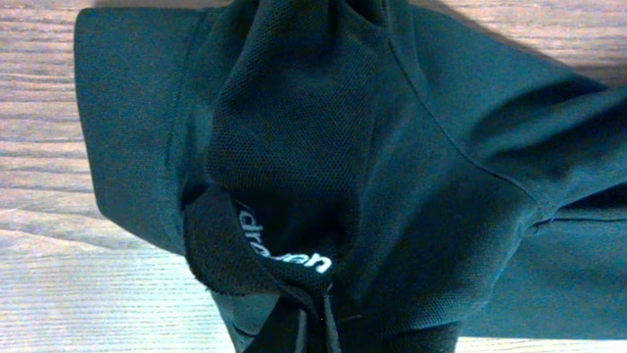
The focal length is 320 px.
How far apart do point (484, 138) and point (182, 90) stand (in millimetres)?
171

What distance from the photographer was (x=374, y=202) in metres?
0.19

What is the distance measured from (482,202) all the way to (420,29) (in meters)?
0.11

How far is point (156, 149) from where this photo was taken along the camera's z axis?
6.04 inches

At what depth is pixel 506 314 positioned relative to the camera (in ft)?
0.71

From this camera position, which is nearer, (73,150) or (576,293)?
(73,150)

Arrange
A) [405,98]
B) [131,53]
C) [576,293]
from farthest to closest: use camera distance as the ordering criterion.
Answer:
1. [576,293]
2. [405,98]
3. [131,53]

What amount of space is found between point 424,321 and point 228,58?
6.71 inches

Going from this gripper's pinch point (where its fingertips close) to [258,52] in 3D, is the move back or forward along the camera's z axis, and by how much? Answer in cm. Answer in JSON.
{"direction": "forward", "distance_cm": 3.7}

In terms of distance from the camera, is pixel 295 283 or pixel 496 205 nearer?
pixel 295 283

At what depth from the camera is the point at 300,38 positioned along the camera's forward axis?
14.4cm

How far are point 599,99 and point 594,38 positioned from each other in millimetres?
41

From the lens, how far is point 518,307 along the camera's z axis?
0.22 meters

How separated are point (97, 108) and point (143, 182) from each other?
1.78 inches

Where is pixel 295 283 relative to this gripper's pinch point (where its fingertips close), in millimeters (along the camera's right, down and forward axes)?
(-4, -6, -13)

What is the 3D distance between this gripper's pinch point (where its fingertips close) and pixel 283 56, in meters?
0.10

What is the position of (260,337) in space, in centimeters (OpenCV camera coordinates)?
(-1.1, 3.1, 6.1)

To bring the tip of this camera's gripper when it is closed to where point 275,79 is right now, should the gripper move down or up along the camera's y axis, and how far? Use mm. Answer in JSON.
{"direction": "up", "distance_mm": 76}

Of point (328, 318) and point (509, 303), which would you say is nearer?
point (328, 318)

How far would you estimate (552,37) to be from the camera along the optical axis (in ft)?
0.62

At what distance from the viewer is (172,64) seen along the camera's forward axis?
0.15 metres

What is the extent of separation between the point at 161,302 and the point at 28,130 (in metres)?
0.13

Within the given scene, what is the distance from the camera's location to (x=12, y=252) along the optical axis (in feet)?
0.65

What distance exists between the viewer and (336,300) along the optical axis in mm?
77

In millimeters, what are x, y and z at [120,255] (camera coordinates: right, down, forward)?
(-127, 51, 205)

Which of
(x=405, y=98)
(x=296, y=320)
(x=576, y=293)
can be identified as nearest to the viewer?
(x=296, y=320)

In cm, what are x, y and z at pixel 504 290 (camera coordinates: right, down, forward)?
(12.6, 7.6, 21.1)
